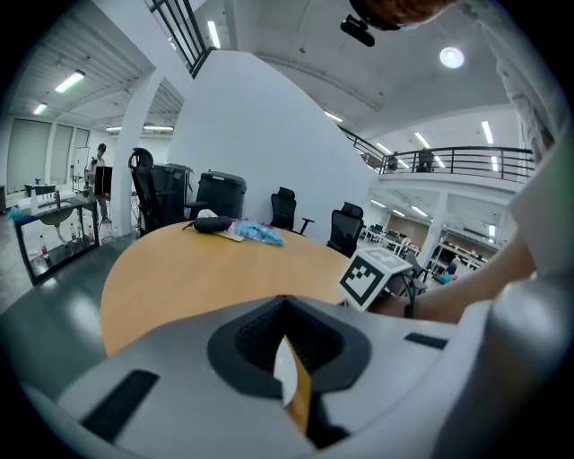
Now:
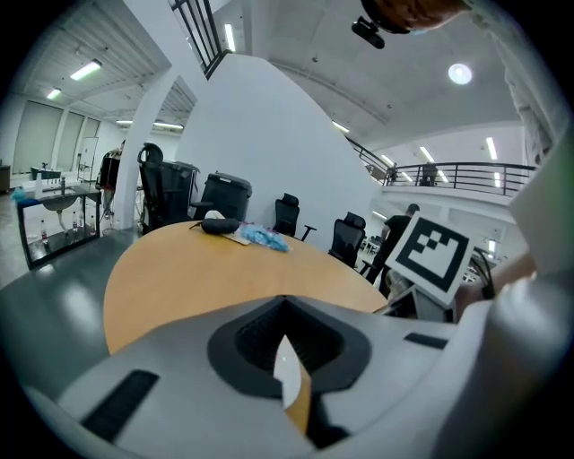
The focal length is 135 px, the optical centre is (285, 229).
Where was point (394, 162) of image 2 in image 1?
[390, 150]
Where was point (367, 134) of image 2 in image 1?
[360, 123]
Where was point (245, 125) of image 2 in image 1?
[235, 120]
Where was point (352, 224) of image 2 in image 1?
[349, 214]
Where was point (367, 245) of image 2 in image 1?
[367, 234]
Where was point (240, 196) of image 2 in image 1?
[235, 193]
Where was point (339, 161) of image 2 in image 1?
[333, 151]
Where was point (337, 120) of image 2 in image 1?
[329, 110]
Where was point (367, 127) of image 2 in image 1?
[360, 116]
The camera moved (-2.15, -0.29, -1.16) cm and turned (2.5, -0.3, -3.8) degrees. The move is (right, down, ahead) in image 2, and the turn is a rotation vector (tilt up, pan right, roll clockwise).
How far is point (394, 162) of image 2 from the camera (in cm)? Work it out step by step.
In image 1: (390, 150)
Lens distortion: too large to triangulate
Estimated depth ≈ 409.0 cm
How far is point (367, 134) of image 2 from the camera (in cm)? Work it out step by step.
In image 1: (360, 123)
Lens distortion: too large to triangulate
Estimated depth ≈ 384.3 cm
